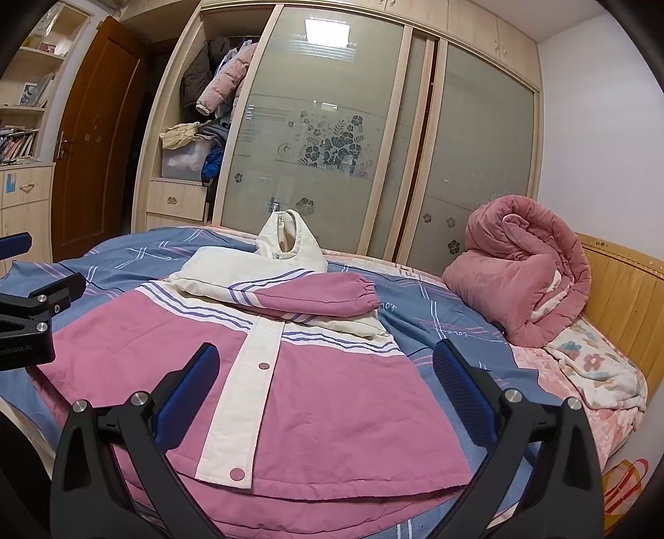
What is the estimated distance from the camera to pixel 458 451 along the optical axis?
0.737 feet

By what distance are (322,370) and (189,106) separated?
5.306 ft

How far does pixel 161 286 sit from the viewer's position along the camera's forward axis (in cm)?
42.9

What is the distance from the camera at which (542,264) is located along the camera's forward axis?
0.681 metres

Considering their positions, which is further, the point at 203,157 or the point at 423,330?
the point at 203,157

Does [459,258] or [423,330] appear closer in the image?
[423,330]

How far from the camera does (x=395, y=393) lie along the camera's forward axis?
0.328 meters

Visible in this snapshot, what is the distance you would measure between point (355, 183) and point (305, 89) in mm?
578

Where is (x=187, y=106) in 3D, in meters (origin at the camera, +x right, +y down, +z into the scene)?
(-0.852, -0.983, 1.131)

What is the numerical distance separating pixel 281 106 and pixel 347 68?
0.413 m

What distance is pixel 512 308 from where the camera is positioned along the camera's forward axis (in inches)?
26.21

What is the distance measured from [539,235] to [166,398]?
3.775ft

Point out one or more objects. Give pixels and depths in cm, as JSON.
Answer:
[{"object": "rolled pink quilt", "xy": [523, 270], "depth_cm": 71.0}, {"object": "jacket", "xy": [324, 394], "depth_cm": 30.2}]

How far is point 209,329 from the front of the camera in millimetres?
376

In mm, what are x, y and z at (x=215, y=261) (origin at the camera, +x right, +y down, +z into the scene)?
(-266, -19, 557)

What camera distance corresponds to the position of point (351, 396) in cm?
30.8

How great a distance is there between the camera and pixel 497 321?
2.304 ft

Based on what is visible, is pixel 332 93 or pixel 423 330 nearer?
pixel 423 330
